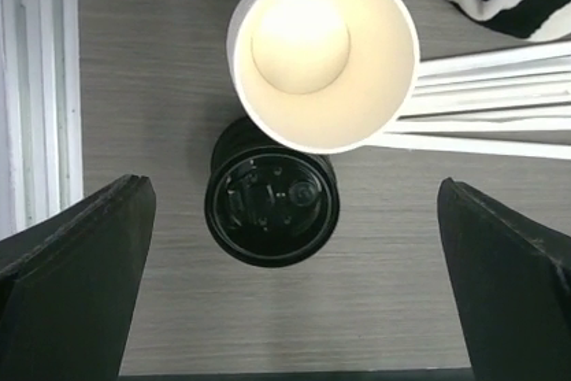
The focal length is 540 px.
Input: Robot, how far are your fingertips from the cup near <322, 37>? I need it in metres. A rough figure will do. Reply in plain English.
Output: Around 0.19 m to the cup near <322, 37>.
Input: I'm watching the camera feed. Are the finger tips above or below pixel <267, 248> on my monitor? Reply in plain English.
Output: The finger tips appear above pixel <267, 248> in the photo.
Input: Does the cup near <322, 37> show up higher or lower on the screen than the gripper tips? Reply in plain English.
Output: In the photo, the cup near <322, 37> appears higher than the gripper tips.
